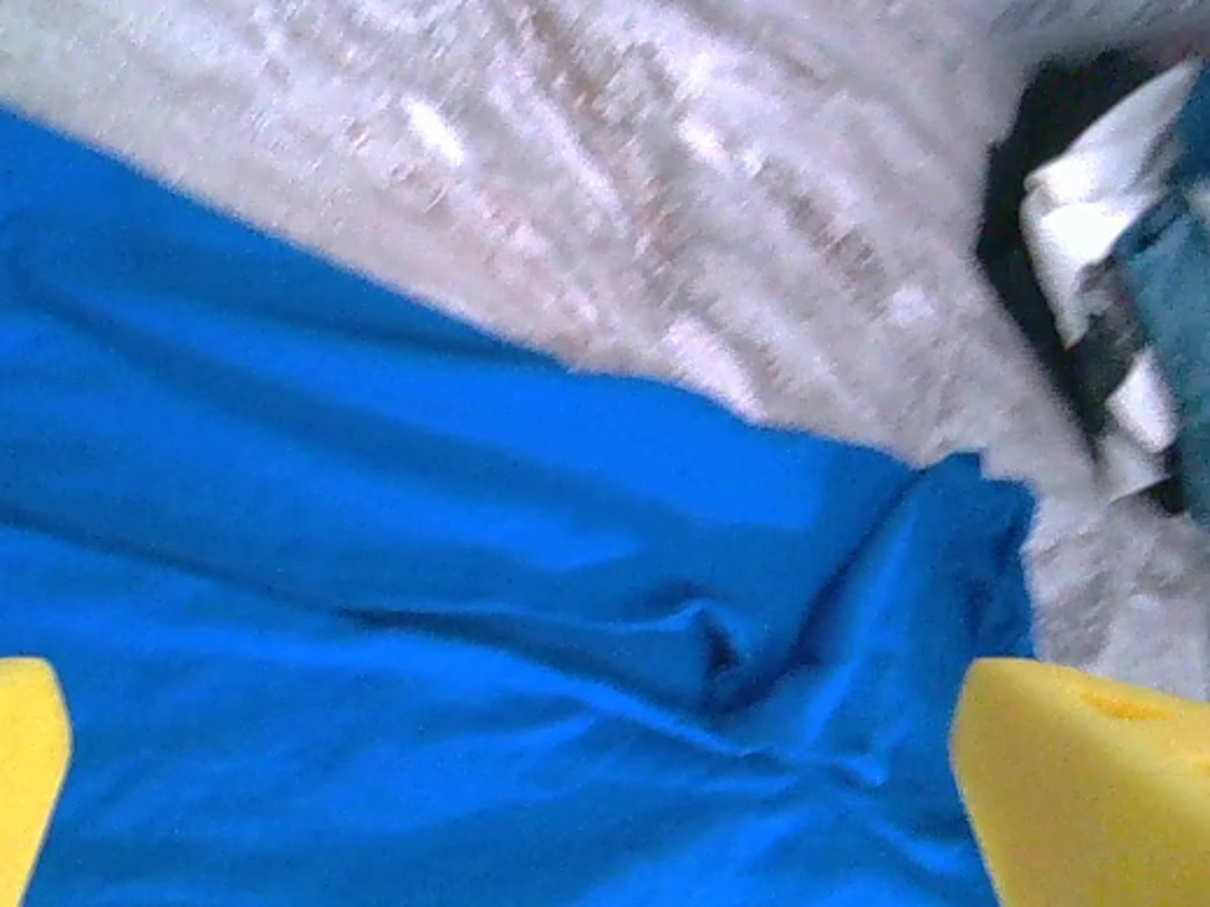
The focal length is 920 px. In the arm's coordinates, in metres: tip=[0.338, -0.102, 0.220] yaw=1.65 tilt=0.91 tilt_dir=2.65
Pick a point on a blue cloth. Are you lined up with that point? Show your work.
Blue cloth: pixel (427, 623)
Where the gripper would land if lowered straight down: (102, 659)
Gap right in the image ≈ 0.105 m
Gap up in the image ≈ 0.010 m
Image right, in the arm's axes = (cos(yaw), sin(yaw)) = (cos(1.65), sin(1.65)) = (-0.079, 0.997)
Image up, in the arm's axes = (-sin(yaw), cos(yaw)) = (-0.997, -0.079)
Move = gap right × image right + gap up × image up = 0.105 × (-0.079, 0.997) + 0.010 × (-0.997, -0.079) = (-0.018, 0.104) m
Target = tip + move = (0.338, -0.102) + (-0.018, 0.104) = (0.320, 0.002) m
Distance to move = √((-0.018)² + 0.104²) = 0.106 m
Lined up (within 0.02 m)? 0.106 ≥ 0.02, so no
